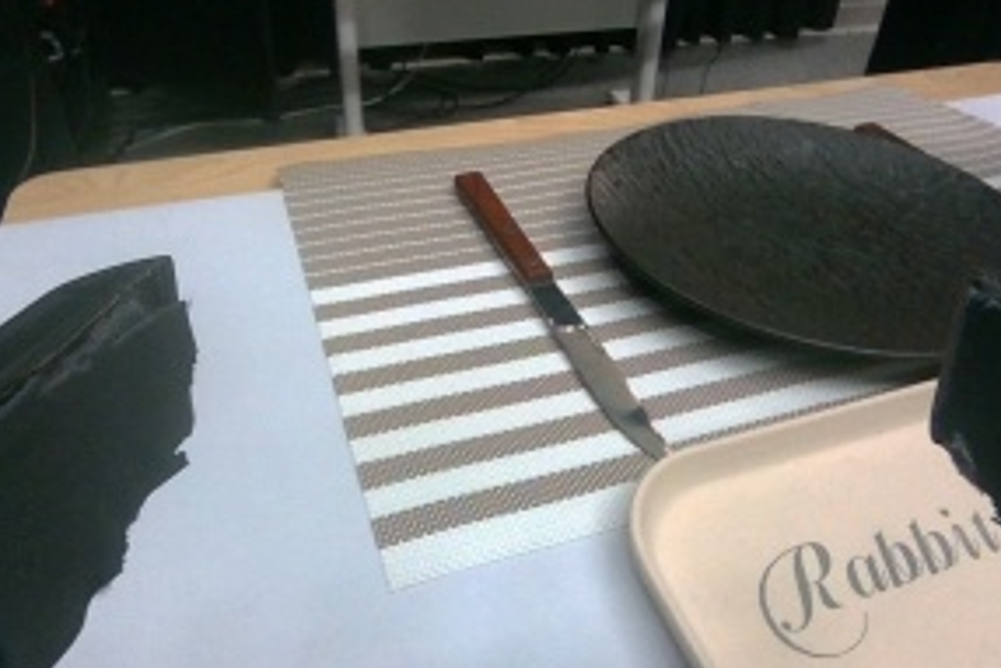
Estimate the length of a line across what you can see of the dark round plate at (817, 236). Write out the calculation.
True size ≈ 17.7 cm
Opposite edges: (590, 189), (985, 268)
Size in the image = √((985 - 590)² + (268 - 189)²) = 403 px
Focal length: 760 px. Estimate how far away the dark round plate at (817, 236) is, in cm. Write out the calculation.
Distance from the camera = focal length · true size / size in the image = 760 · 17.7 / 403 = 33.4 cm
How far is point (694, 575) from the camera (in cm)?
21.5
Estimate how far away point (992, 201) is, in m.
0.364
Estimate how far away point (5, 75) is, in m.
1.211
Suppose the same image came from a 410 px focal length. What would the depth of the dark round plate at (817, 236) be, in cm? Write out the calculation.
Distance from the camera = focal length · true size / size in the image = 410 · 17.7 / 403 = 18.0 cm
